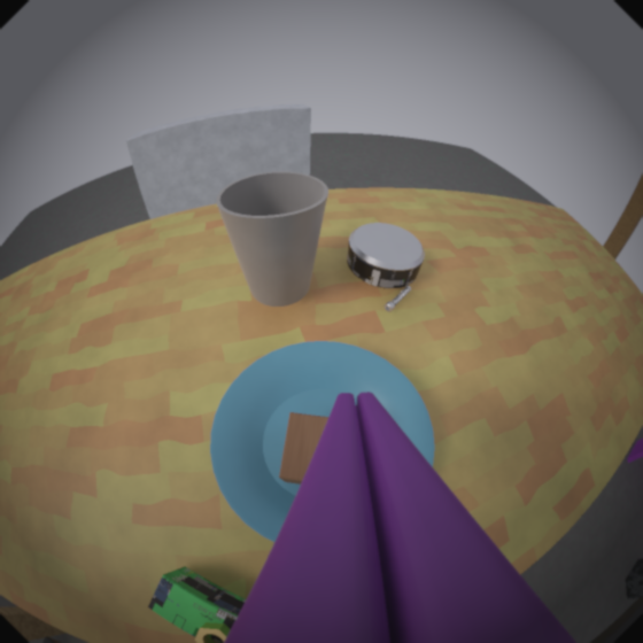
Please tell me the depth of the box located at x=198, y=593 as seen from the camera. [inches]
Answer:
around 3.4 inches
Ranking the bolt located at x=396, y=300 and point x=181, y=464 by distance from the camera, which comes out farther?
Answer:
the bolt located at x=396, y=300
How much farther off is the can located at x=385, y=255 than the plate located at x=305, y=390? [inches]
Answer:
around 2.3 inches
dist the bolt located at x=396, y=300 to the can located at x=385, y=255? [inches]
Answer:
around 1.8 inches
